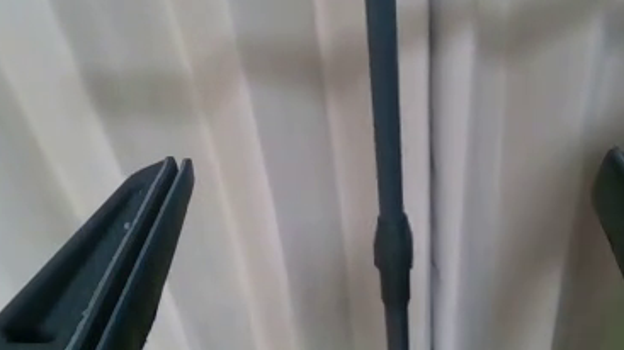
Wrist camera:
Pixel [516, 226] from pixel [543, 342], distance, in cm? The distance separating pixel [516, 226] and pixel [543, 342] is roughly 27.4 centimetres.
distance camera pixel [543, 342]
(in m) In camera coordinates, pixel [543, 342] has a depth of 0.956 metres.
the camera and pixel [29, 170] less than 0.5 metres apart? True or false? false
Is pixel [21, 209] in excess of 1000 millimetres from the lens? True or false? false
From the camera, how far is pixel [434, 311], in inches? The distance between the lens and pixel [434, 311] is 34.8 inches.
